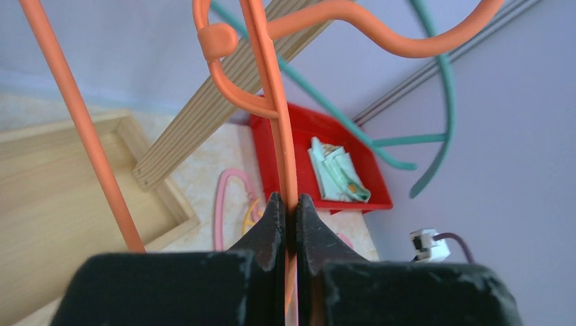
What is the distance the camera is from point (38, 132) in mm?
398

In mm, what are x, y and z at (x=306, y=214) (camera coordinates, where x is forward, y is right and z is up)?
(111, 5, -20)

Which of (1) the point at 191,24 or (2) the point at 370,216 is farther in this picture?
(2) the point at 370,216

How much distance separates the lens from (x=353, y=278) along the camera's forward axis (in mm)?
32

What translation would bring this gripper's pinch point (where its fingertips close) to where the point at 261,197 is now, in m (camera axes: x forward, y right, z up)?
(0.518, -0.070, -0.060)

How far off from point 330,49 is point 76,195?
54.6 centimetres

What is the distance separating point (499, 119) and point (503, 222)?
25.2 cm

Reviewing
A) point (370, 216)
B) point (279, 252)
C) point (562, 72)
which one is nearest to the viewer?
point (279, 252)

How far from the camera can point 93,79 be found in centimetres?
50.6

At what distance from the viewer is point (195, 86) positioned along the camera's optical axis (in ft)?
1.994

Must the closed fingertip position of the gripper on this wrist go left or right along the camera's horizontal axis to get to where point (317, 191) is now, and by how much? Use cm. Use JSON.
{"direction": "right", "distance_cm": 6.7}

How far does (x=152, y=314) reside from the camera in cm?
3.0

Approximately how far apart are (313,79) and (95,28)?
454 mm

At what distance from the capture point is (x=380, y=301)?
31 millimetres

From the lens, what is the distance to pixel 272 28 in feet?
0.333

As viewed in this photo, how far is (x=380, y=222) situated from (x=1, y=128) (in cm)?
90.9

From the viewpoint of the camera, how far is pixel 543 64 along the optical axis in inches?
26.05

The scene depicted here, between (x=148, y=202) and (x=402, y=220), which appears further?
(x=402, y=220)

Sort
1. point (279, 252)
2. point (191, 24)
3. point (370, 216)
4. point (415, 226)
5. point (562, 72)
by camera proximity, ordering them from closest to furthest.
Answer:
point (279, 252) < point (191, 24) < point (562, 72) < point (415, 226) < point (370, 216)

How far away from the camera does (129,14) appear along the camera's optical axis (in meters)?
0.431

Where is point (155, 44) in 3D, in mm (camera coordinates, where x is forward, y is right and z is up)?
(490, -232, 199)

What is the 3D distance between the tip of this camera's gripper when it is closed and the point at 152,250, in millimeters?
361

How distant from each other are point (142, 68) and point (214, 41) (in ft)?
1.651

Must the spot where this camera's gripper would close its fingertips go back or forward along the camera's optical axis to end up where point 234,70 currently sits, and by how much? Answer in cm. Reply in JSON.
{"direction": "forward", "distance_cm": 16.1}

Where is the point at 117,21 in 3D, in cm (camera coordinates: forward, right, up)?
(43.5, -26.2, 21.2)

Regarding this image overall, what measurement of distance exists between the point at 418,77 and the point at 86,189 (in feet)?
2.751

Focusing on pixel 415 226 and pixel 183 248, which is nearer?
pixel 183 248
